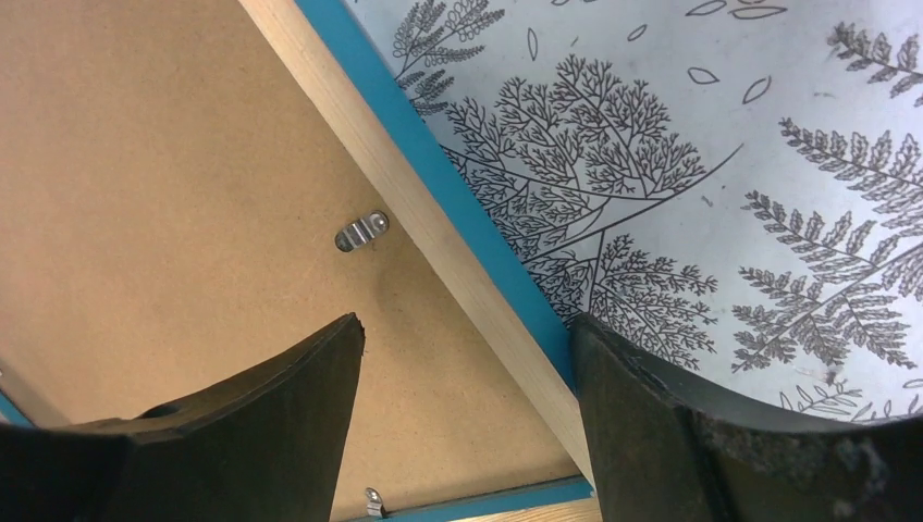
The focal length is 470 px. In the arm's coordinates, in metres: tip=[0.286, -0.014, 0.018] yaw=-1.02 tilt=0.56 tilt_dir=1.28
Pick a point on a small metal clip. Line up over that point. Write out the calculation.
Small metal clip: at (357, 234)
Where the gripper would land: (471, 313)
Offset right in the image ≈ -0.040 m
Offset up in the image ≈ 0.023 m
Image right, in the arm's axes = (cos(yaw), sin(yaw)) = (cos(-1.02), sin(-1.02)) = (0.523, -0.852)
Image up, in the arm's axes = (-sin(yaw), cos(yaw)) = (0.852, 0.523)
Move = offset right × image right + offset up × image up = -0.040 × (0.523, -0.852) + 0.023 × (0.852, 0.523) = (-0.001, 0.046) m
New position = tip + move = (0.286, -0.014) + (-0.001, 0.046) = (0.285, 0.032) m
Length of the move = √((-0.001)² + 0.046²) = 0.046 m
Lined up already (within 0.02 m)? 0.046 ≥ 0.02, so no
